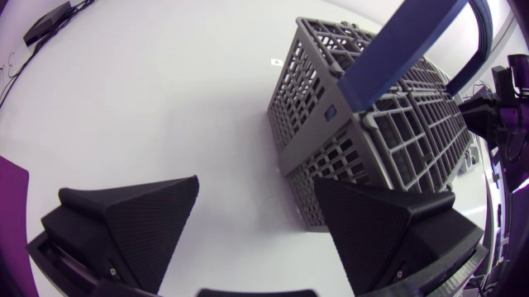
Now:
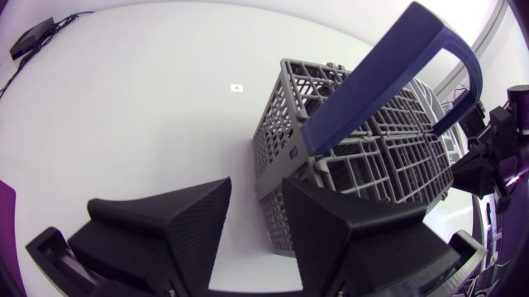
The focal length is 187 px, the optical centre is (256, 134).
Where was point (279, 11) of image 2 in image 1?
out of view
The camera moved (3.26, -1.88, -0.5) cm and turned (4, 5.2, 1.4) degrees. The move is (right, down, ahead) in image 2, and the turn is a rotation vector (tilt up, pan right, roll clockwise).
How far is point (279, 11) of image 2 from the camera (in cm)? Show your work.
Match in image 1: out of view, so can't triangulate
Depth: about 50.9 cm
